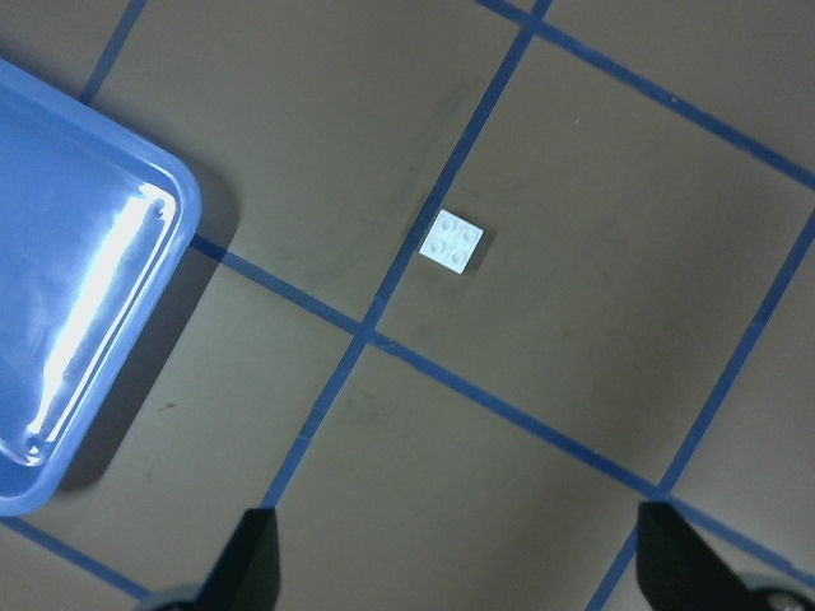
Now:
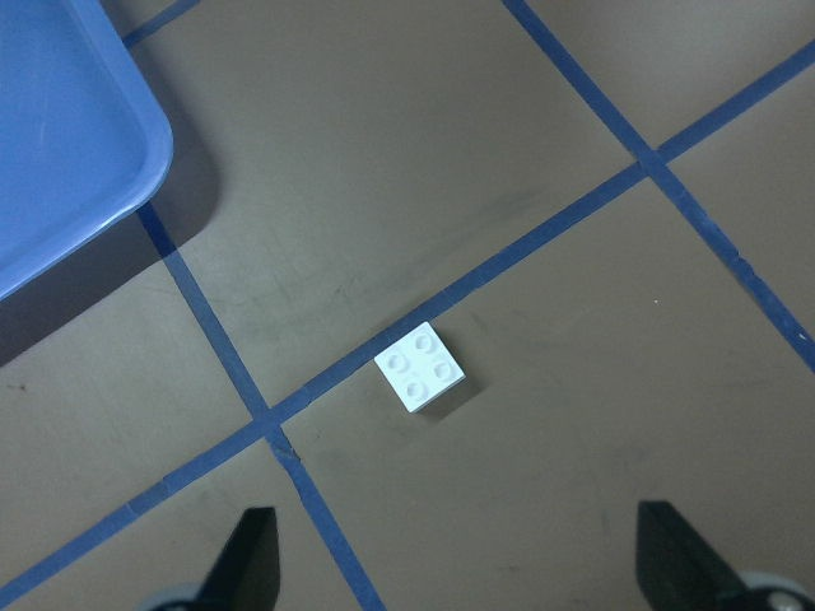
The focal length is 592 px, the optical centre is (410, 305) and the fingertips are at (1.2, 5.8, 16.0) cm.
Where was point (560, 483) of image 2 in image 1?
[570, 268]
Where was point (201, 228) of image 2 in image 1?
[237, 225]
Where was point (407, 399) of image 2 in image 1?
[455, 266]
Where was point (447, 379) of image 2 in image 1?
[475, 240]
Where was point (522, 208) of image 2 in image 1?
[460, 98]
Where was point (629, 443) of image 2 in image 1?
[600, 222]
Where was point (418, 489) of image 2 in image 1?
[485, 319]
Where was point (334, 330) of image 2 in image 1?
[376, 248]
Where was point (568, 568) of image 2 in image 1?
[598, 315]
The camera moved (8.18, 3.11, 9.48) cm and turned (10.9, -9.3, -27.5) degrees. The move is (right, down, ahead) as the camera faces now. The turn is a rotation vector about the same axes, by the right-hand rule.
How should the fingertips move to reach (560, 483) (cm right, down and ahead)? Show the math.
In image 1: (570, 268)
Lens distortion: small
Corrected for the turn = (570, 268) rotated by (-10.9, 9.3, 27.5) degrees = (651, 487)
Parallax in x = 651 - 560 = 91 px
Pixels from centre = 651 - 410 = 241 px
Depth = (focal length · move right - pixels from centre · move ahead) / parallax = (592 · 8.18 - 241 · 9.48) / 91 = (4842.56 - 2284.68) / 91 = 2557.88 / 91 = 28.1 cm
Right of the camera = (x - centre x) · depth / focal length = (560 - 410) · 28.1 / 592 = 7.1 cm
Down from the camera = (y - centre y) · depth / focal length = (483 - 305) · 28.1 / 592 = 8.4 cm
From the fingertips = (right, down, depth) - fingertips = (7.1, 8.4, 28.1) - (1.2, 5.8, 16.0) = (5.9, 2.6, 12.1) cm
Between the fingers? no
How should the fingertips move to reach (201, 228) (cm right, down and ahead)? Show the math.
In image 1: (237, 225)
Lens distortion: small
Corrected for the turn = (237, 225) rotated by (-10.9, 9.3, 27.5) degrees = (364, 289)
Parallax in x = 364 - 201 = 163 px
Pixels from centre = 364 - 410 = -46 px
Depth = (focal length · move right - pixels from centre · move ahead) / parallax = (592 · 8.18 - (-46) · 9.48) / 163 = (4842.56 - (-436.08)) / 163 = 5278.64 / 163 = 32.4 cm
Right of the camera = (x - centre x) · depth / focal length = (201 - 410) · 32.4 / 592 = -11.4 cm
Down from the camera = (y - centre y) · depth / focal length = (228 - 305) · 32.4 / 592 = -4.2 cm
From the fingertips = (right, down, depth) - fingertips = (-11.4, -4.2, 32.4) - (1.2, 5.8, 16.0) = (-12.6, -10.0, 16.4) cm
Between the fingers? no
